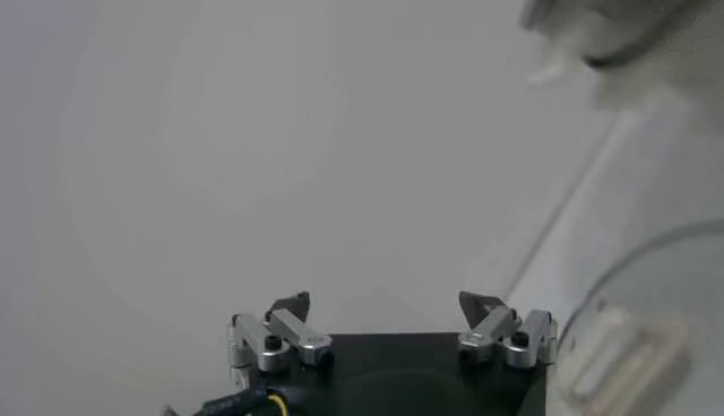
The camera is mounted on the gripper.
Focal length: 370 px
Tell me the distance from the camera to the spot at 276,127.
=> Approx. 61.8 cm.
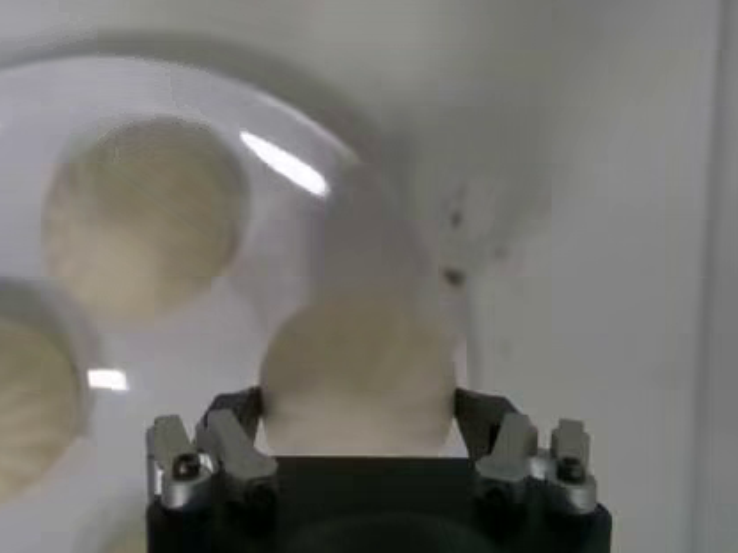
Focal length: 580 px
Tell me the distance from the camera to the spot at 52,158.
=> Approx. 27.3 cm.
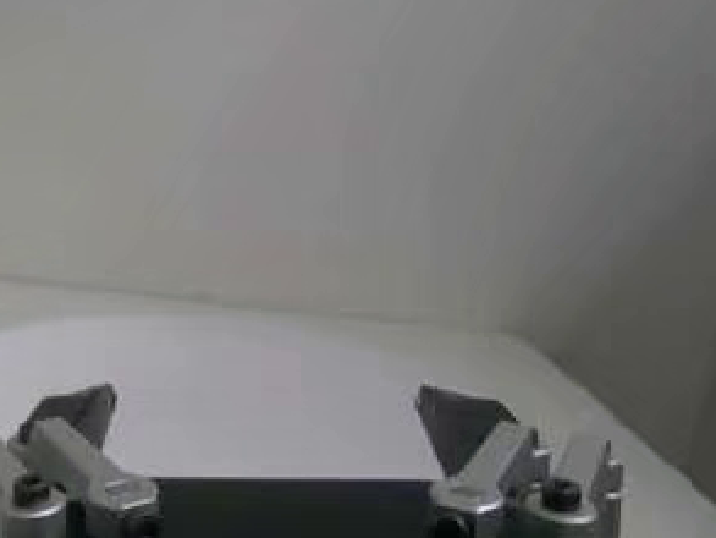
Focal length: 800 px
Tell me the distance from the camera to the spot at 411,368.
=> Approx. 58.6 cm.
